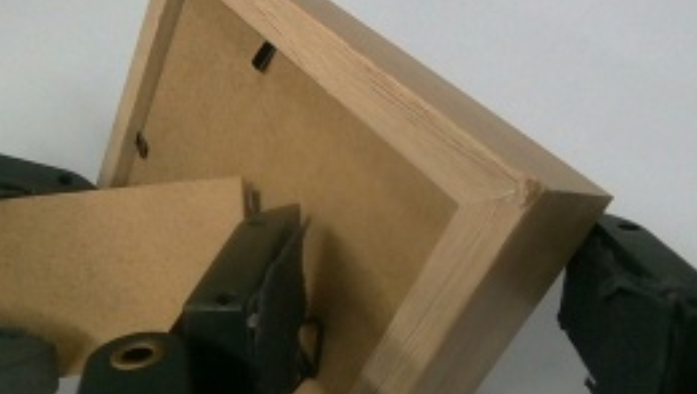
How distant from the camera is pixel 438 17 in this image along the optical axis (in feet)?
0.84

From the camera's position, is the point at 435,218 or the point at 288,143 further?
the point at 288,143

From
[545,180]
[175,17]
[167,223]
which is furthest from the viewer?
[175,17]

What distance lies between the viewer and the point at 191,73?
141 mm

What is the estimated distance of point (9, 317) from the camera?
0.12m

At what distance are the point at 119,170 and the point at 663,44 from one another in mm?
192

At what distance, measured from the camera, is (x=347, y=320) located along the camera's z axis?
0.346 ft

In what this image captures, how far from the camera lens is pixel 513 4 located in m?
0.25

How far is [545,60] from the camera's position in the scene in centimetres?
22.3

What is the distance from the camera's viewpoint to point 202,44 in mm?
132

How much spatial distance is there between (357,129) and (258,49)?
0.03m

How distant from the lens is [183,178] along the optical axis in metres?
0.15

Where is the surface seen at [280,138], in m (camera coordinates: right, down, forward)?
(-0.013, -0.012, 0.118)

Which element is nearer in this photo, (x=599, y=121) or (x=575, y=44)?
(x=599, y=121)

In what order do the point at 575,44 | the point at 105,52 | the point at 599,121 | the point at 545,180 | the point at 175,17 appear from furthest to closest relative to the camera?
the point at 105,52
the point at 575,44
the point at 599,121
the point at 175,17
the point at 545,180

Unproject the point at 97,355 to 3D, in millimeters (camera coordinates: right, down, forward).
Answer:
(-27, 18, 65)

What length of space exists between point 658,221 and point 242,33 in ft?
0.43

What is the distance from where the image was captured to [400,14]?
264 millimetres

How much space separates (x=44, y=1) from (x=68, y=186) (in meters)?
0.28

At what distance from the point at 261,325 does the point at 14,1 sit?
0.39m

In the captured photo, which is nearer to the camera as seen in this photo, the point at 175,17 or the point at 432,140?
the point at 432,140

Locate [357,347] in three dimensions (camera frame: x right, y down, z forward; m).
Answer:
(0.002, 0.026, 0.099)

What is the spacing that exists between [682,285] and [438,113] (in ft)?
0.12
